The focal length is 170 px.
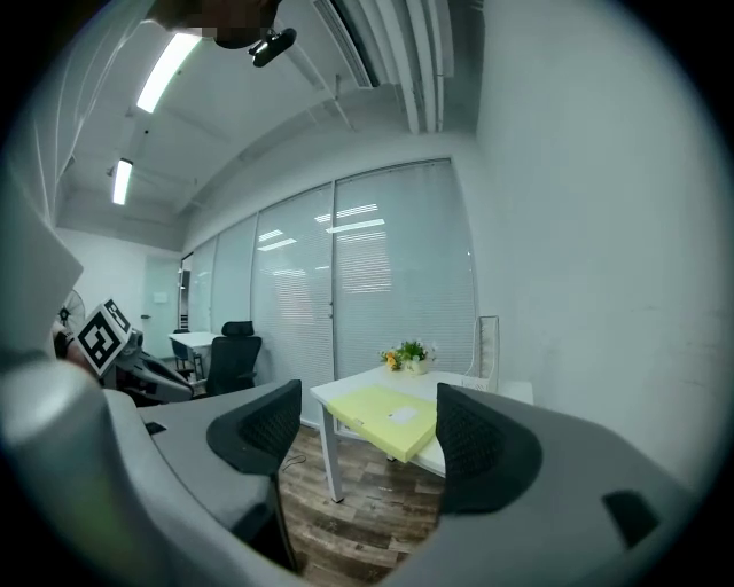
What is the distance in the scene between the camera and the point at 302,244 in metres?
1.615

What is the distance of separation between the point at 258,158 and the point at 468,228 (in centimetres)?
334.9

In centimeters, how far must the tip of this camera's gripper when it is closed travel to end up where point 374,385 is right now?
63.5

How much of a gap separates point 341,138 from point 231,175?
2598mm

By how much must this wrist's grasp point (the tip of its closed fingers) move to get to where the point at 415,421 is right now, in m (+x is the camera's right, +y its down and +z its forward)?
(0.142, 0.294, 0.295)

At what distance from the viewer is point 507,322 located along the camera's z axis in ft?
3.170

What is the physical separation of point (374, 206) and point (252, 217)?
5.735ft

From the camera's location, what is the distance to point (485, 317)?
2.081 feet

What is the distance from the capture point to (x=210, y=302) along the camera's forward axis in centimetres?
217.1

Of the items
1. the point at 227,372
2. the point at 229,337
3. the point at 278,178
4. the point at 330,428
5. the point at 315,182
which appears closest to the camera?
the point at 330,428

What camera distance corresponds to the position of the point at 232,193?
232.8 cm

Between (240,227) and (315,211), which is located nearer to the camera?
(315,211)

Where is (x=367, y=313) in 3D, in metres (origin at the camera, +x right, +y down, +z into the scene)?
(0.007, 0.147, 1.334)

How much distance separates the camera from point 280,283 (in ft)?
5.421

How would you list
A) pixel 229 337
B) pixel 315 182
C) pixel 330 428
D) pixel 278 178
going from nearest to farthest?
pixel 330 428 < pixel 229 337 < pixel 315 182 < pixel 278 178

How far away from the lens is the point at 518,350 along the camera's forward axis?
87.4 centimetres

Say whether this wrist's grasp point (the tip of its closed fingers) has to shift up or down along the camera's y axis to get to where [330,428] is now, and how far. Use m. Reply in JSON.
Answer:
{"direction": "down", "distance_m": 0.575}

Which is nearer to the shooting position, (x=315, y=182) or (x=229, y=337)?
(x=229, y=337)

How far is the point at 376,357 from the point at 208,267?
10.217 ft

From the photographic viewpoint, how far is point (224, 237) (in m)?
2.229

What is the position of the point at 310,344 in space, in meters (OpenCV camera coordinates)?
(-0.501, 0.443, 1.463)

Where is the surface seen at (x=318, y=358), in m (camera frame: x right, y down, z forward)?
(-0.421, 0.554, 1.424)

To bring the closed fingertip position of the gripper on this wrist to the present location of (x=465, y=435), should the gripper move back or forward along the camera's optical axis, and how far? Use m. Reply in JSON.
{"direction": "back", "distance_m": 0.049}

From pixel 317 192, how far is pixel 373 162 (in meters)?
0.660

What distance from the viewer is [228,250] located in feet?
6.946

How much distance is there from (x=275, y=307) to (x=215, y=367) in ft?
2.792
